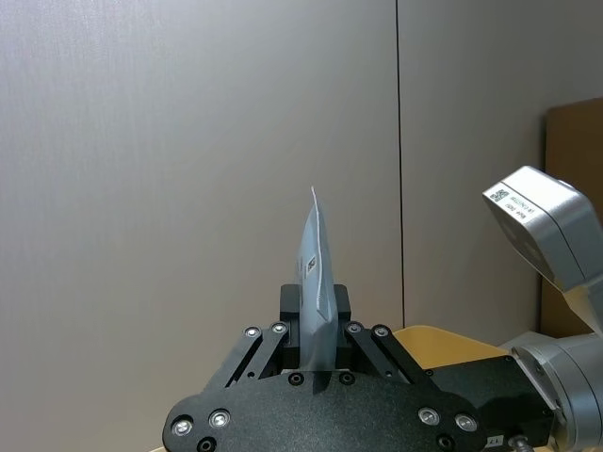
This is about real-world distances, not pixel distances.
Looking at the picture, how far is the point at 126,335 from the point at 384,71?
500 millimetres

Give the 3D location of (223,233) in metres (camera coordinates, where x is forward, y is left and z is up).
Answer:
(0.445, 0.092, -0.007)

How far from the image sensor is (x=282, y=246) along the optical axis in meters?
0.49

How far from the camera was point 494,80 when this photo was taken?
2.309ft

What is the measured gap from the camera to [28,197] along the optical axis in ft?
1.11

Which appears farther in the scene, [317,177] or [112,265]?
[317,177]

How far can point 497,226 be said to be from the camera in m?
0.76

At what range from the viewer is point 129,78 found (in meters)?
0.38

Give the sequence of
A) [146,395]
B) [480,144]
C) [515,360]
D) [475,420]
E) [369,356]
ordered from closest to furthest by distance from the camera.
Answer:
[475,420] < [369,356] < [515,360] < [146,395] < [480,144]

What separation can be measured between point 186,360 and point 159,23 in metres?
0.37

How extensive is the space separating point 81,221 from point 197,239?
4.67 inches

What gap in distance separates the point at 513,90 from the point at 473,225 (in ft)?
0.95

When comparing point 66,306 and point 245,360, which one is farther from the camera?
point 66,306

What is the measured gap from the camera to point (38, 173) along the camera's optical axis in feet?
1.12

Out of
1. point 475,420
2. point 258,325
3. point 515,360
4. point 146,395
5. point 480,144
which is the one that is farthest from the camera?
point 480,144

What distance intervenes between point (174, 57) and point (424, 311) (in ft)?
1.81

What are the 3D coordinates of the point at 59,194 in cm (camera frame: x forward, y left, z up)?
(35.2, 23.0, 3.2)

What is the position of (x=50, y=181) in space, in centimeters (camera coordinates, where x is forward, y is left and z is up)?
(34.7, 23.6, 4.4)

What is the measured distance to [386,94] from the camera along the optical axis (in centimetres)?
56.6

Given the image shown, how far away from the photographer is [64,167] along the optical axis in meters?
0.35

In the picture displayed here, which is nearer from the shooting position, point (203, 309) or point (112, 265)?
point (112, 265)

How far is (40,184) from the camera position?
13.49 inches

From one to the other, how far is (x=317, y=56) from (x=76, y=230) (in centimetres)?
36.1
